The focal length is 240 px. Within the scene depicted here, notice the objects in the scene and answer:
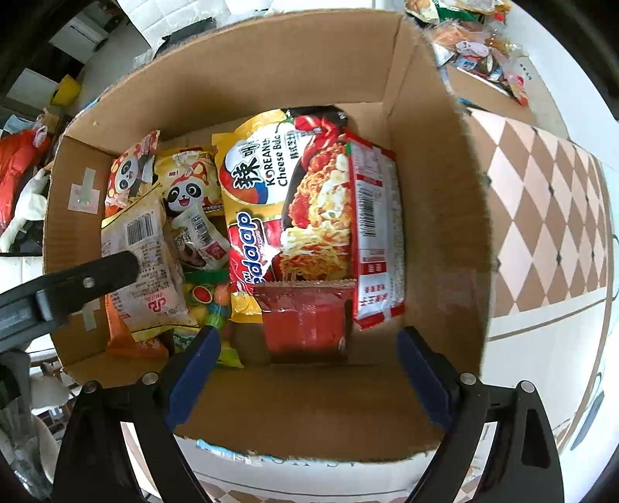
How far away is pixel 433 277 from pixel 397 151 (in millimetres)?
116

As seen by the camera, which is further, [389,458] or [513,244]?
[513,244]

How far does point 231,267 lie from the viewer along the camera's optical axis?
0.181 meters

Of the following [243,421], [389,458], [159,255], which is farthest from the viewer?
[159,255]

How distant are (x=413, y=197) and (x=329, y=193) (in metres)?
0.066

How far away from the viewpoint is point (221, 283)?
0.204 metres

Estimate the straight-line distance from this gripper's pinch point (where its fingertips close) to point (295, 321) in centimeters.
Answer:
4.0

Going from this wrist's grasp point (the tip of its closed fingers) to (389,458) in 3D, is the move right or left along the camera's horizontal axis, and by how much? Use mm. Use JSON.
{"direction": "right", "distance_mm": 39}

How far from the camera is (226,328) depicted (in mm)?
206

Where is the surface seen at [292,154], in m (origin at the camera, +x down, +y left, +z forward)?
(-0.082, 0.013, 0.171)

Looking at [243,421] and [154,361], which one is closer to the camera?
[243,421]

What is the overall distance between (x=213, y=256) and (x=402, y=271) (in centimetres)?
16.6

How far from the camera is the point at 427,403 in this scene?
0.071m

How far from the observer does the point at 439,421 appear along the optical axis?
0.060 meters

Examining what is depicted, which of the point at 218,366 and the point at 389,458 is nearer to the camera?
the point at 389,458

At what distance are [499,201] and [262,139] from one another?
0.248 metres

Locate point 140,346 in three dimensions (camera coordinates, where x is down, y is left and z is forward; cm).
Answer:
(9.3, 18.5, 20.2)

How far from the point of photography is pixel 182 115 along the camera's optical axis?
18.9cm

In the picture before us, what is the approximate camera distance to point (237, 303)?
0.193 meters

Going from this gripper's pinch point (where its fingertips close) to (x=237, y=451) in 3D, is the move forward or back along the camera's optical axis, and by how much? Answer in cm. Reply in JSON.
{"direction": "back", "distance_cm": 3.4}

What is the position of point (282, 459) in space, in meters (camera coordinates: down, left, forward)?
(0.103, 0.014, 0.092)

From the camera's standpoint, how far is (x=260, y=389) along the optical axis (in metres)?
0.168

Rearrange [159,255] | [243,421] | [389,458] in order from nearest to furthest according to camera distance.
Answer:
[389,458], [243,421], [159,255]

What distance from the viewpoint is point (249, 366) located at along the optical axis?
208 mm

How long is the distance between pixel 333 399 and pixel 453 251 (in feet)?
0.417

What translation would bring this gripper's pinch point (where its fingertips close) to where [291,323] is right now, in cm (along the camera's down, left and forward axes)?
(0.8, 1.4, 3.9)
